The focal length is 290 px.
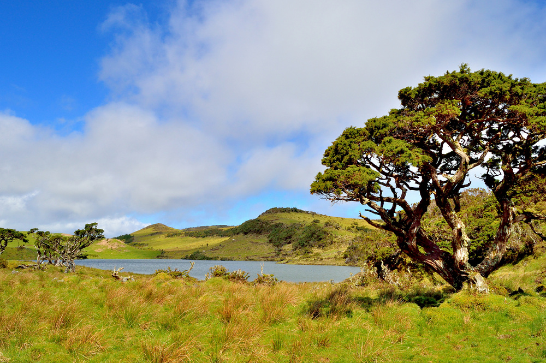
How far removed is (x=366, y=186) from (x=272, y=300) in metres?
5.25

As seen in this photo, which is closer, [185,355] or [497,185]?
[185,355]

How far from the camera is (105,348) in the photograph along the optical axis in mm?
6078

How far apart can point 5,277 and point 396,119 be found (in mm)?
18740

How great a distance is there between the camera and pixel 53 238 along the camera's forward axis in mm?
38312

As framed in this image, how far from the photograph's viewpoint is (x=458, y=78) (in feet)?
40.4

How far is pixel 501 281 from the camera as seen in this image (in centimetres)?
1311

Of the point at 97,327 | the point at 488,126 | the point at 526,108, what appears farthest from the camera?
the point at 488,126

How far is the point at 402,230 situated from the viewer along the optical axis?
13.2 meters

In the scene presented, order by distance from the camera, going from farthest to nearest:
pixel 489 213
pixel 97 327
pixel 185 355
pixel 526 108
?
pixel 489 213 > pixel 526 108 > pixel 97 327 > pixel 185 355

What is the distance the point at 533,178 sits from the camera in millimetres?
13141

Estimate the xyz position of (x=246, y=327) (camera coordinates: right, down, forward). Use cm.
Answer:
(-68, 375, 750)

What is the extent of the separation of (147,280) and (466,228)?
23.2 m

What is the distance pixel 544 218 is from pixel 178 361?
14.4 m

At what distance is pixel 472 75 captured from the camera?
12148 millimetres

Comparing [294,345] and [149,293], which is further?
[149,293]

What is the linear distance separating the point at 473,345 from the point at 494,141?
935 cm

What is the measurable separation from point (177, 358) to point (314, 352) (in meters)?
3.01

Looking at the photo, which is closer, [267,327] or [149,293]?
[267,327]

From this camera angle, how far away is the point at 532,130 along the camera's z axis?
428 inches

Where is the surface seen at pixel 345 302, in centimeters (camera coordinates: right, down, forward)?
(263, 436, 1058)

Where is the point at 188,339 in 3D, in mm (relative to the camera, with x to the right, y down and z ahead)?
(-1884, 3536, 6535)

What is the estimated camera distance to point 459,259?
11.9 meters
